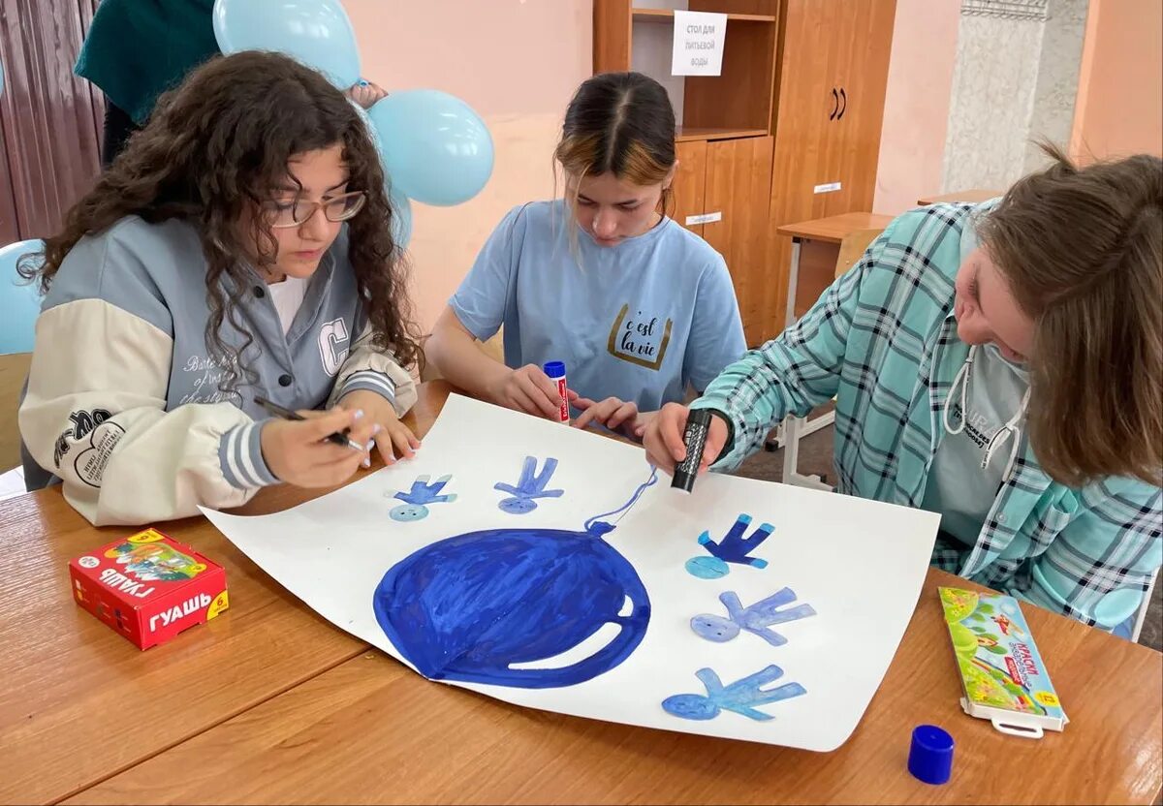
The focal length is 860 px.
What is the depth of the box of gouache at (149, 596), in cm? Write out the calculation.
Endpoints: (91, 615), (213, 561)
Physical span ≈ 11.1 cm
Apparent span = √((213 − 91)² + (615 − 561)²) = 133 px
Depth = focal length × physical span ÷ apparent span = 860 × 11.1 ÷ 133 = 71.8 cm
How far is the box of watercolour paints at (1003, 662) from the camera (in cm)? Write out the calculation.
Endpoints: (962, 588), (1025, 737)
Physical span ≈ 12.4 cm
Apparent span = √((1025 − 962)² + (737 − 588)²) = 162 px
Depth = focal length × physical span ÷ apparent span = 860 × 12.4 ÷ 162 = 65.8 cm
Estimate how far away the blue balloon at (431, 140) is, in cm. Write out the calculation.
Endpoints: (379, 146), (493, 146)
Physical span ≈ 20.3 cm
Apparent span = 493 − 379 = 114 px
Depth = focal length × physical span ÷ apparent span = 860 × 20.3 ÷ 114 = 153.1 cm
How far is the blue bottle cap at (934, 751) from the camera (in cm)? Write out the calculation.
Endpoints: (931, 724), (931, 784)
Physical span ≈ 3.9 cm
Apparent span = 784 − 724 = 60 px
Depth = focal length × physical span ÷ apparent span = 860 × 3.9 ÷ 60 = 55.9 cm
